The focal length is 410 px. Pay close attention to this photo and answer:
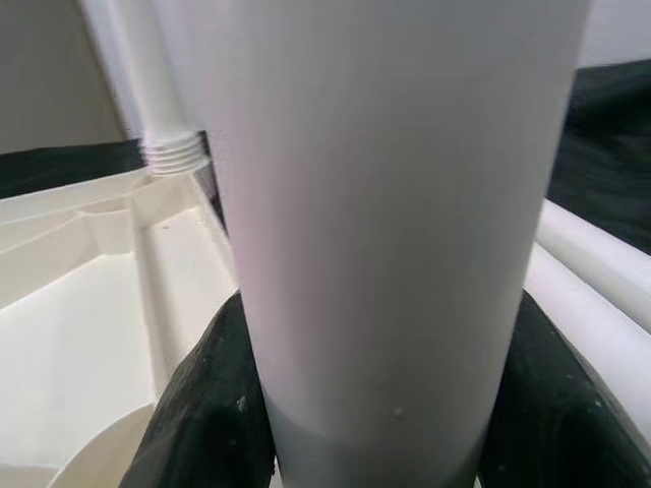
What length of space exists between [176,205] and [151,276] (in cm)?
9.7

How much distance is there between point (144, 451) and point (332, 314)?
32 millimetres

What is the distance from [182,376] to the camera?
63 mm

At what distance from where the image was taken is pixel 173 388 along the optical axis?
6.2cm

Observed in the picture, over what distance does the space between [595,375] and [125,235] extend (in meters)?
0.28

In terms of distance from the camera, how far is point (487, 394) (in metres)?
0.06

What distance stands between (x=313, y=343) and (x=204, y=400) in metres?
0.02

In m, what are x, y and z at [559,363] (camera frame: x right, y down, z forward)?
(0.033, 0.018, 0.058)

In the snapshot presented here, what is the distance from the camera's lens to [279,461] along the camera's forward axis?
68mm

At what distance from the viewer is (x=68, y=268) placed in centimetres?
25.0

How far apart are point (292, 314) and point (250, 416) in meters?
0.02

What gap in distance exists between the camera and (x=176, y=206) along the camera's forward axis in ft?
1.04

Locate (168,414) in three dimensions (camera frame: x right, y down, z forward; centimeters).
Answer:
(-2.2, 2.5, 5.7)

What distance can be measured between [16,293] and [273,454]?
0.772 ft

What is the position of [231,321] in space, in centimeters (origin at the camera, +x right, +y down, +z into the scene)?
(-1.5, 1.4, 6.7)

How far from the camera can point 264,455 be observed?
0.210ft

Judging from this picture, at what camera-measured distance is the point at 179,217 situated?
1.003 ft

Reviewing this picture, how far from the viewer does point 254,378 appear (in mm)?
61
